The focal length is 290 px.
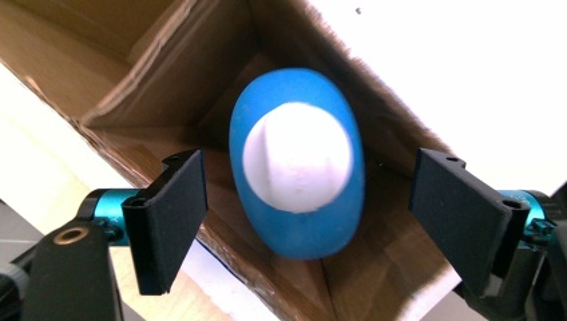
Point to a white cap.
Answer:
(298, 171)

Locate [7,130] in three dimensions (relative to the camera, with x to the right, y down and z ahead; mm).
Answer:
(-283, -31, 296)

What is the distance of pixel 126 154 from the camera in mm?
127

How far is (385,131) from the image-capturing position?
14.8cm

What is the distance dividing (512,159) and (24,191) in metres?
0.496

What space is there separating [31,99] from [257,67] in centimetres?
23.5

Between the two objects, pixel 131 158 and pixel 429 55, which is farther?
pixel 429 55

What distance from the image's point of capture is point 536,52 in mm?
272

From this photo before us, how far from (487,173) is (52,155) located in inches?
17.26

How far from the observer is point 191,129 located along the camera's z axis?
24.6cm

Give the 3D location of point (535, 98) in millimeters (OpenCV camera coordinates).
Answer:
(241, -60, 275)

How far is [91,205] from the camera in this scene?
76 millimetres

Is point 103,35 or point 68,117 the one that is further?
point 103,35

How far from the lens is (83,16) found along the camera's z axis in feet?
0.679

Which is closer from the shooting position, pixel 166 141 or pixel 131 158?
pixel 131 158

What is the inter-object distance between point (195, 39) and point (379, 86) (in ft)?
0.278

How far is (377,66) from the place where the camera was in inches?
10.79

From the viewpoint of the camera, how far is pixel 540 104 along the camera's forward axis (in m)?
0.276
